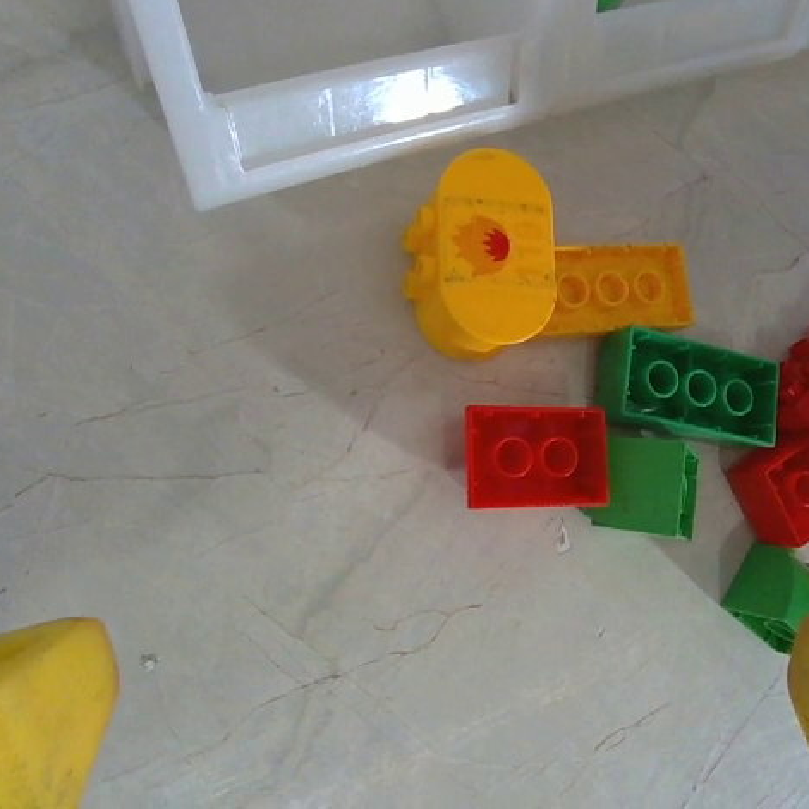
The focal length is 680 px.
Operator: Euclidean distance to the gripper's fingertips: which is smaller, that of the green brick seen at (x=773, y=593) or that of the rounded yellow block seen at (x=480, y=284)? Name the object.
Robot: rounded yellow block
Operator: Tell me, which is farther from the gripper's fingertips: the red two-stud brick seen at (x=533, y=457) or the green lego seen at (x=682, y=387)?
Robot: green lego
